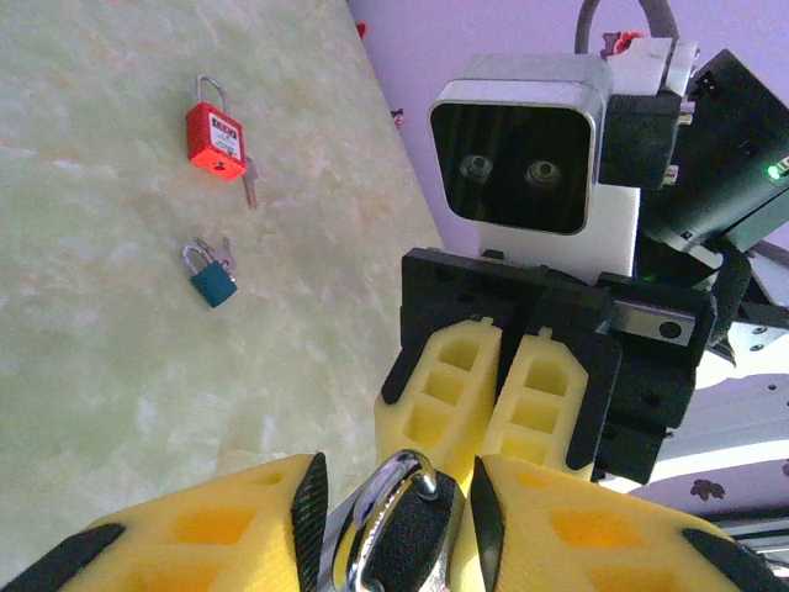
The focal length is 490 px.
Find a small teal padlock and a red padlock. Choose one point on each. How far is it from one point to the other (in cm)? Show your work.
Small teal padlock: pixel (212, 280), depth ≈ 31.6 cm
Red padlock: pixel (215, 135), depth ≈ 35.5 cm
Gap in the image plane ≈ 10.9 cm
Depth gap = 35.5 - 31.6 = 3.9 cm
Straight-line distance = √(gap in the image plane² + depth gap²) = √(10.9² + 3.9²) = 11.6 cm
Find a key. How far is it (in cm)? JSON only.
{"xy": [250, 175], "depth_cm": 40.6}
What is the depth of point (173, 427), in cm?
26.5
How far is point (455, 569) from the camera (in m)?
0.103
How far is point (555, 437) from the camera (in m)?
0.116
